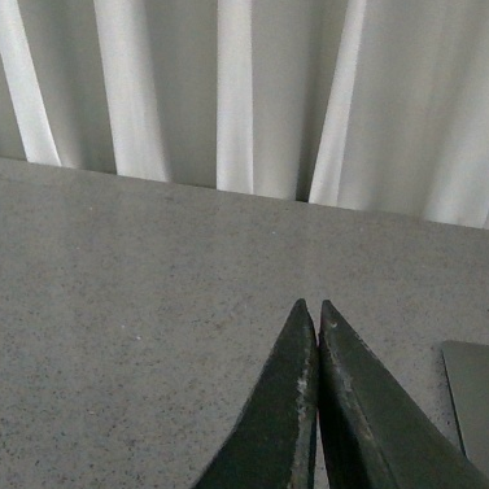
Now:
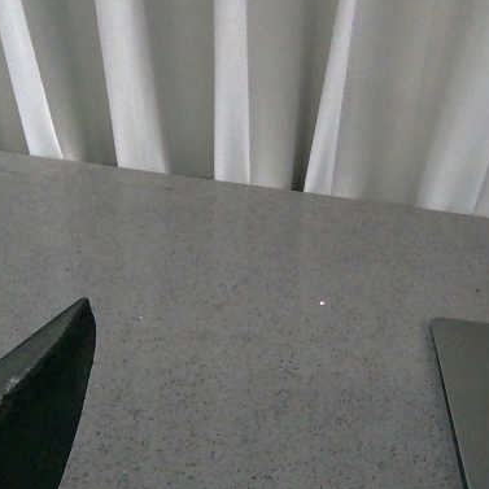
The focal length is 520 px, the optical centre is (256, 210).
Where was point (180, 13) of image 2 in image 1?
[183, 18]
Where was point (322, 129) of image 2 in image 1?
[328, 138]
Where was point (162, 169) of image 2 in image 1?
[163, 177]
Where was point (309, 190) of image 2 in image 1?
[314, 200]
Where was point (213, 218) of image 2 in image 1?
[215, 230]
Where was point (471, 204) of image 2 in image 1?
[482, 217]
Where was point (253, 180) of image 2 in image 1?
[256, 190]
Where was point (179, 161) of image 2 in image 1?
[180, 169]
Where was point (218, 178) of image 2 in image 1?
[220, 187]
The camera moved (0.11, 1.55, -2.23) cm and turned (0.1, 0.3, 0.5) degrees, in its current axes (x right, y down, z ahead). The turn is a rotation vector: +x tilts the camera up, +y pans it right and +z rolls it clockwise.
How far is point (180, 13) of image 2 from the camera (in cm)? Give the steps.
In image 1: (183, 18)
Lens distortion: small
Without the rotation = (183, 18) rotated by (-0.1, -0.3, -0.5) degrees = (179, 20)
Shift in y = 20 - 13 = 7 px, too small to triangulate
Estimated depth ≈ 62.3 cm
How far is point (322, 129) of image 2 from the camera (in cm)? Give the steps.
In image 1: (328, 138)
Lens distortion: small
Without the rotation = (328, 138) rotated by (-0.1, -0.3, -0.5) degrees = (325, 138)
Shift in y = 138 - 129 = 9 px, too small to triangulate
Estimated depth ≈ 66.1 cm
